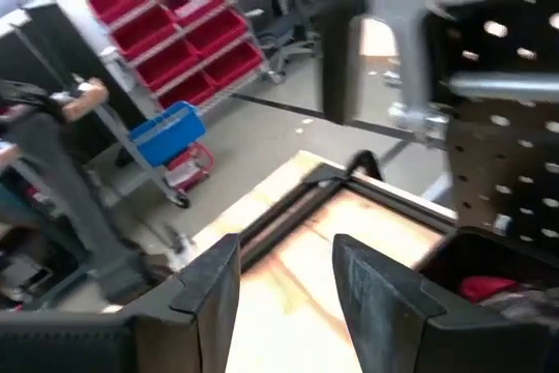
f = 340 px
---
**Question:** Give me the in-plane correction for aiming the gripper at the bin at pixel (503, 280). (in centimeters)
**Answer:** right 15.9, down 8.3

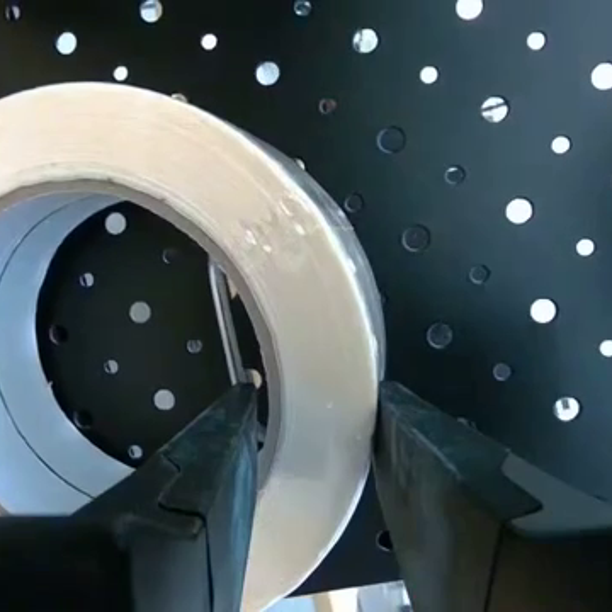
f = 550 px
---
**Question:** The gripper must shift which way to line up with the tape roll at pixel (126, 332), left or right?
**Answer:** left

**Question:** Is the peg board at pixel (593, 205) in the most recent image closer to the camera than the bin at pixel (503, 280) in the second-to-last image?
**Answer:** Yes.

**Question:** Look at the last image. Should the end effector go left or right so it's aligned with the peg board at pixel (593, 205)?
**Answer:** right

